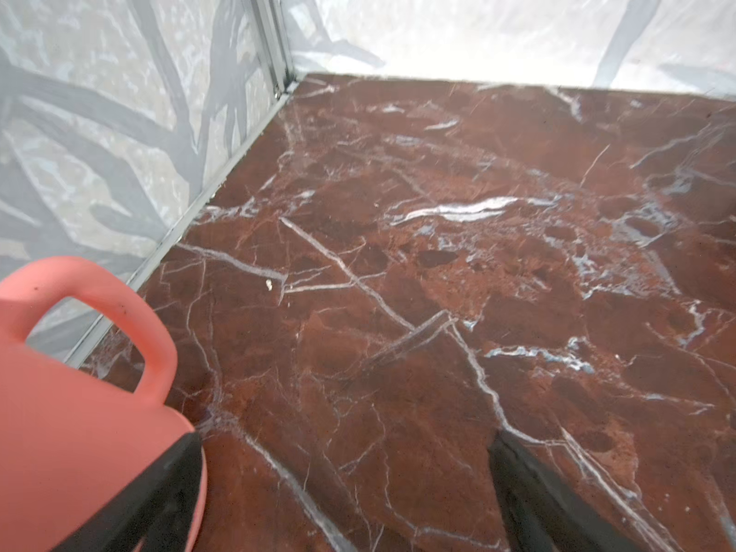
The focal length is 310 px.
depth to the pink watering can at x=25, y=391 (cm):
7.7
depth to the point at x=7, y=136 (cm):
19.1
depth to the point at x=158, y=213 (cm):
30.8
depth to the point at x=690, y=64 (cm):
32.9
